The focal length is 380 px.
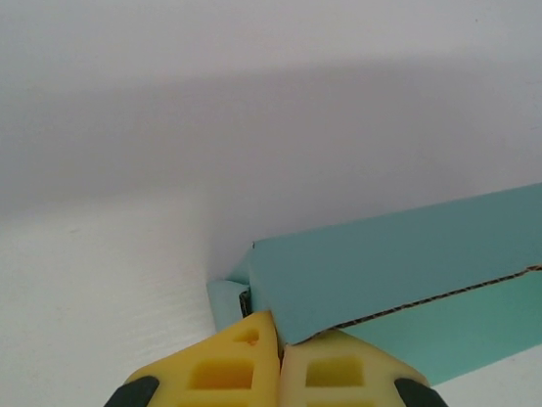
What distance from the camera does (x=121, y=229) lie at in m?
0.190

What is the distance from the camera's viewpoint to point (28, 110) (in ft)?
0.598

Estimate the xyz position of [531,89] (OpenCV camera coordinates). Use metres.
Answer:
(0.187, -0.082, 0.269)

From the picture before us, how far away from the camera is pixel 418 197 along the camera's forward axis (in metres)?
0.237

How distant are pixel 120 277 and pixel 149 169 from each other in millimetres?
55

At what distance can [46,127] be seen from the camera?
0.184 m

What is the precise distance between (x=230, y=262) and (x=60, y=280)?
8.1cm

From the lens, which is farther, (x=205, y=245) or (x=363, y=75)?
(x=363, y=75)

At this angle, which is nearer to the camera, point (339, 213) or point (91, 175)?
point (91, 175)

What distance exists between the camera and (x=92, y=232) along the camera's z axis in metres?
0.187

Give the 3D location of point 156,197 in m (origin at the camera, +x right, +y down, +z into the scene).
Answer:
(-0.058, -0.003, 0.196)

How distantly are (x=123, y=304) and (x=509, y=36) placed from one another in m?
0.305

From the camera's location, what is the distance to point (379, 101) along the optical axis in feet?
0.770

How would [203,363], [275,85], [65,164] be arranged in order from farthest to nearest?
[275,85] > [65,164] > [203,363]

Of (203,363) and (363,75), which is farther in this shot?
(363,75)

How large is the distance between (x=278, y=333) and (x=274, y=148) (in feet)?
0.478

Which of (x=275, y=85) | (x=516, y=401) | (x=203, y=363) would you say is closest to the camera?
(x=203, y=363)

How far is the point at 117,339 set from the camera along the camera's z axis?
0.187 meters

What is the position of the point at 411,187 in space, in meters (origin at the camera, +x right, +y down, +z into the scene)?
(0.087, -0.010, 0.237)

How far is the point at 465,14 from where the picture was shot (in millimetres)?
257

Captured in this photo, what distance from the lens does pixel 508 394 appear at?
245mm

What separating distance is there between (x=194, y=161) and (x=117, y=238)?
5.4 centimetres

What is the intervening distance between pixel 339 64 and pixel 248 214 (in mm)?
107
